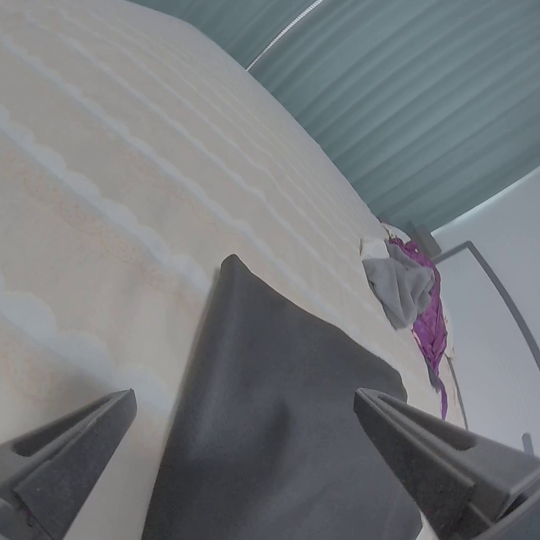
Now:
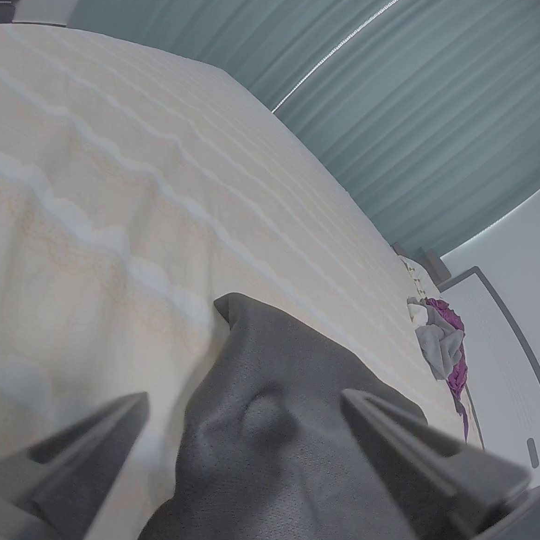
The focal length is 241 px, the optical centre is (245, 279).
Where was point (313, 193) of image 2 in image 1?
[224, 90]
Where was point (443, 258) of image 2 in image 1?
[434, 234]
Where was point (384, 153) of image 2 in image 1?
[367, 112]
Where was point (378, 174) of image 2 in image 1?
[360, 135]
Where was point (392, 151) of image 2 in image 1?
[376, 111]
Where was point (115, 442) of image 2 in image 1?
on the gripper
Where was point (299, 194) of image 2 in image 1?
[185, 73]
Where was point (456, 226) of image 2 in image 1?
[449, 200]
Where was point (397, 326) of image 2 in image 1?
[316, 227]
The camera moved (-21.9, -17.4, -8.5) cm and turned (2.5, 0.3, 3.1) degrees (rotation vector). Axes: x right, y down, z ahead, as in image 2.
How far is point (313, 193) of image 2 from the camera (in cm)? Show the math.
Same point in image 1: (224, 90)
Lens distortion: too large to triangulate
Depth by eye ≈ 51.7 cm
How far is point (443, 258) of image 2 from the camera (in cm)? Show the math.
Same point in image 1: (434, 234)
Lens distortion: too large to triangulate
Depth by eye ≈ 161.4 cm
